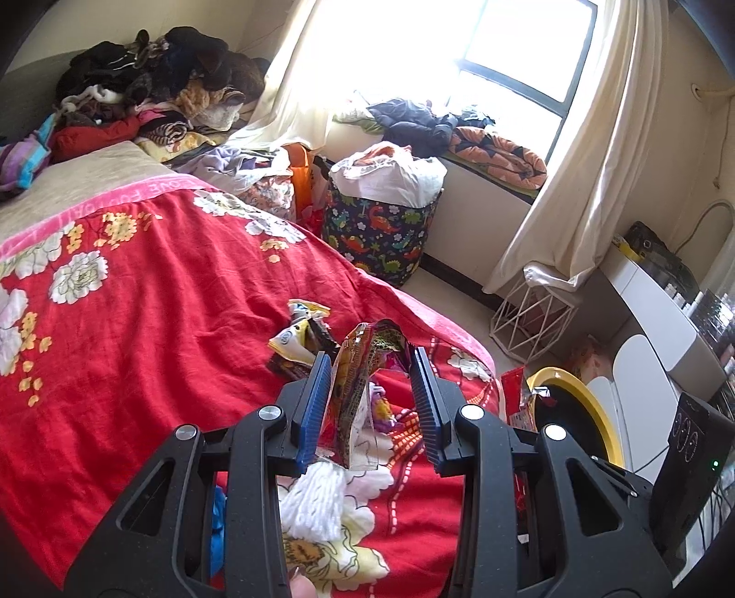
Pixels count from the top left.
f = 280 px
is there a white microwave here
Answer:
nope
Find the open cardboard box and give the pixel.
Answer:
I can't tell, because I don't see any open cardboard box.
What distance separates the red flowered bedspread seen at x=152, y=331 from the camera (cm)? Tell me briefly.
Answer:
21.7 cm, roughly.
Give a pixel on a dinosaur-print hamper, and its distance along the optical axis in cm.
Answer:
x=381, y=226, 115.5 cm
